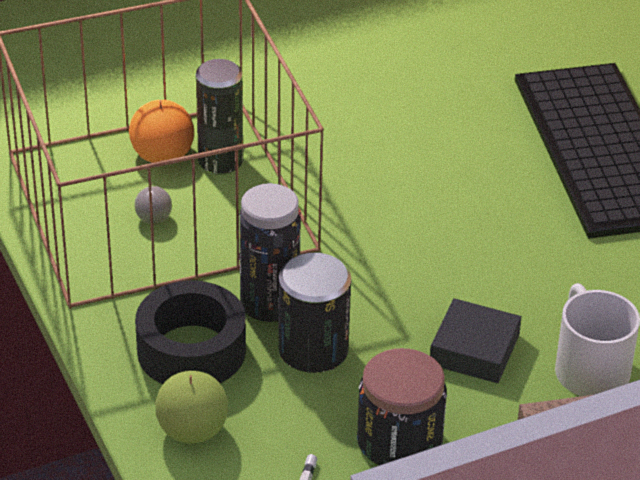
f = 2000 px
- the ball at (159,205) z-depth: 2.24 meters
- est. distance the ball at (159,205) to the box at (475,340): 0.40 meters
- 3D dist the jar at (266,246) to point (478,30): 0.62 meters
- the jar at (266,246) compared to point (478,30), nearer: the jar at (266,246)
